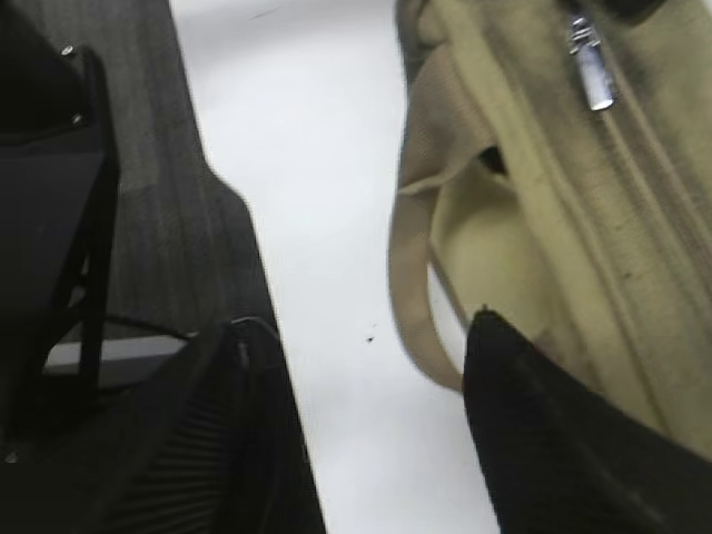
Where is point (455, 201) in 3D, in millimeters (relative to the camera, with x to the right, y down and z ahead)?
(55, -26, 311)

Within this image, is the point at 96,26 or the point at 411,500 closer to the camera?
the point at 411,500

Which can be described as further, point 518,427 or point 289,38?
point 289,38

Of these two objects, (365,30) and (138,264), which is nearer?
(365,30)

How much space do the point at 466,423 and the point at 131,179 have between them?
53.71 inches

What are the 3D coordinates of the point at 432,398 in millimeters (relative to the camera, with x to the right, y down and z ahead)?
(48, 100, 359)

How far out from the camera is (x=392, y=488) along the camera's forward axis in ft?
1.13

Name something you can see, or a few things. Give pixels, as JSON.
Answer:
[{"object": "dark stand", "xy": [67, 223]}]

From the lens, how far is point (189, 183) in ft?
4.79

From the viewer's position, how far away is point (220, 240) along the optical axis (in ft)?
4.55

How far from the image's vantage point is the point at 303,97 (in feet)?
1.50

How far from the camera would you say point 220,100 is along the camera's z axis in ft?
1.54

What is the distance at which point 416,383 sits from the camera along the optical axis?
364 mm

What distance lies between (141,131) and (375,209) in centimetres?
132.1

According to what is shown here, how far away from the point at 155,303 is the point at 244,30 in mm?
1019

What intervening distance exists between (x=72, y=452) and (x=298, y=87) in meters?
0.42

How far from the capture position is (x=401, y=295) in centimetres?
32.3

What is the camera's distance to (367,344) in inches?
14.91
